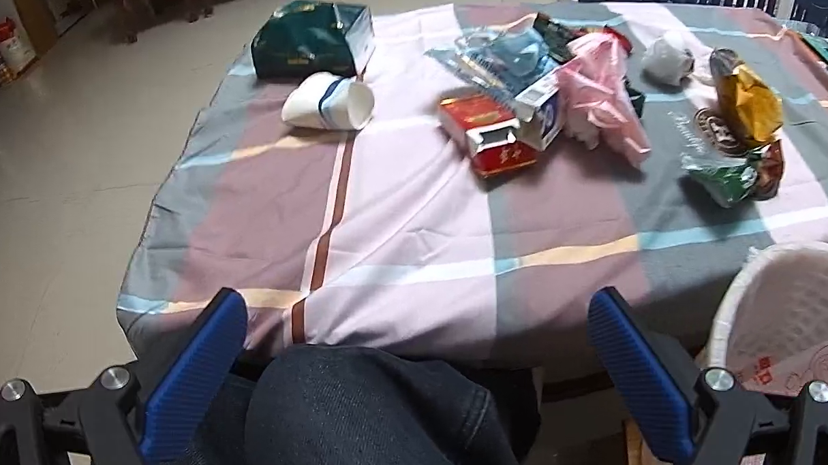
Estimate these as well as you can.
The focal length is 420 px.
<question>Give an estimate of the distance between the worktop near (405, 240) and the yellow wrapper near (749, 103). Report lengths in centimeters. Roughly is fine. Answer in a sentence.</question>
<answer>The direct distance between the worktop near (405, 240) and the yellow wrapper near (749, 103) works out to 41 cm.</answer>
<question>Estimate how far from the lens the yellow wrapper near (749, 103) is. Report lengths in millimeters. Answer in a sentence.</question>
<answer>In this image, the depth of the yellow wrapper near (749, 103) is roughly 359 mm.</answer>
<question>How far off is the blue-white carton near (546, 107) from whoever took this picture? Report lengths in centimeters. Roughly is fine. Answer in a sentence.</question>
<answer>From the lens, the blue-white carton near (546, 107) is about 38 cm away.</answer>
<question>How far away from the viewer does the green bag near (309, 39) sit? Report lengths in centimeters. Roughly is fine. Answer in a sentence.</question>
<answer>From the viewpoint of this photo, the green bag near (309, 39) is 55 cm away.</answer>
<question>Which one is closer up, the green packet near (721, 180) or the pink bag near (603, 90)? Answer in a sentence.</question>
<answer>Of the green packet near (721, 180) and the pink bag near (603, 90), nearest the camera position is the green packet.</answer>
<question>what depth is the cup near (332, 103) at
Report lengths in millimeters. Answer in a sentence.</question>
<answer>Relative to the camera, the cup near (332, 103) sits at a depth of 458 mm.</answer>
